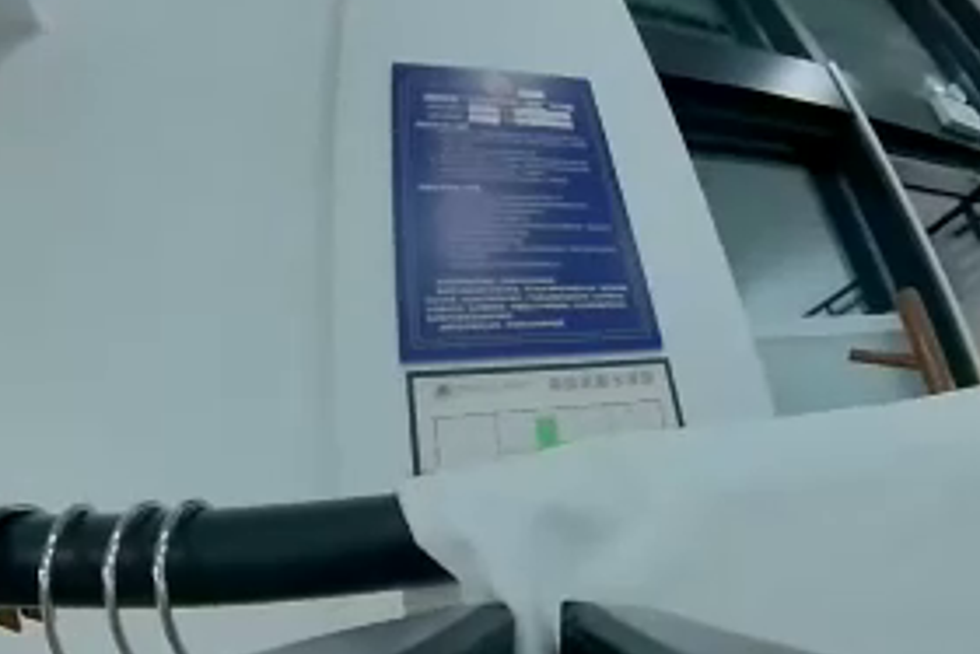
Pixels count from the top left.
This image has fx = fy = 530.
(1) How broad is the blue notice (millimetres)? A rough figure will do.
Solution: 282 millimeters
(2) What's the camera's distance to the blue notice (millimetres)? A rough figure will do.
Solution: 611 millimeters
